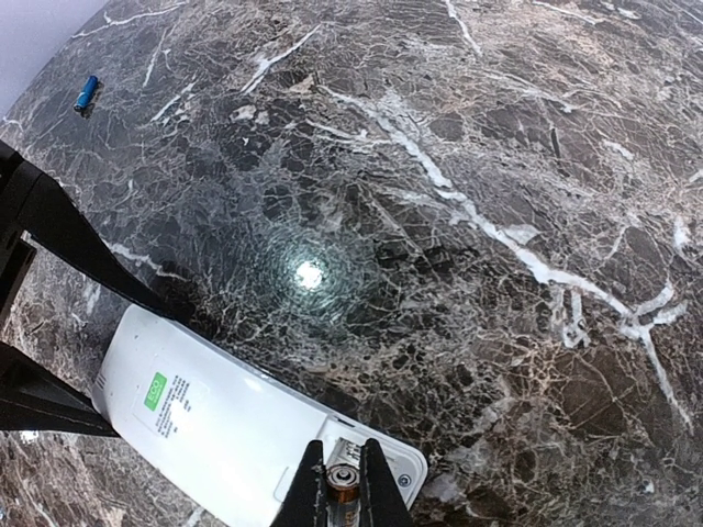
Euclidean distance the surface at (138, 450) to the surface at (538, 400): 0.149m
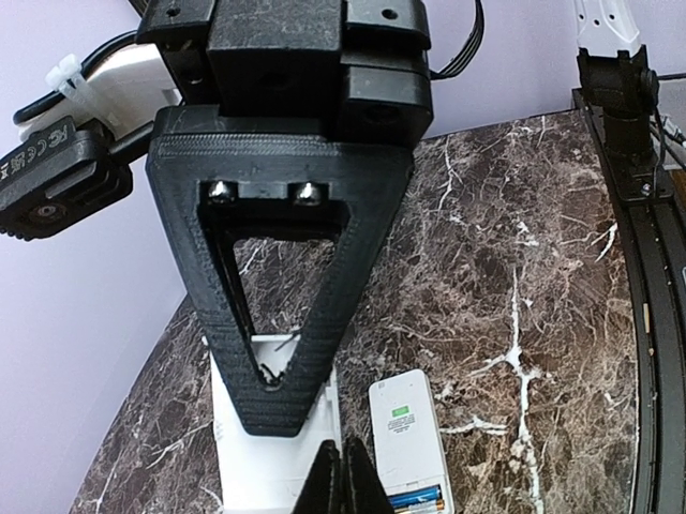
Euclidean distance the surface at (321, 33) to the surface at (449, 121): 0.675m
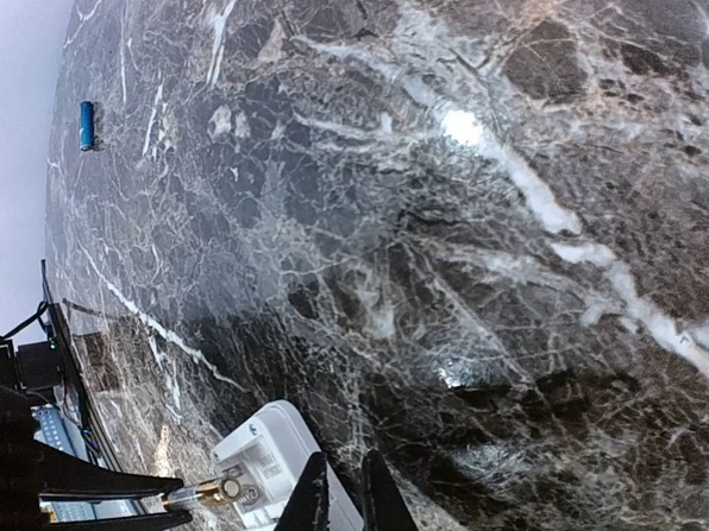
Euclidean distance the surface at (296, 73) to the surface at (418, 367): 0.087m
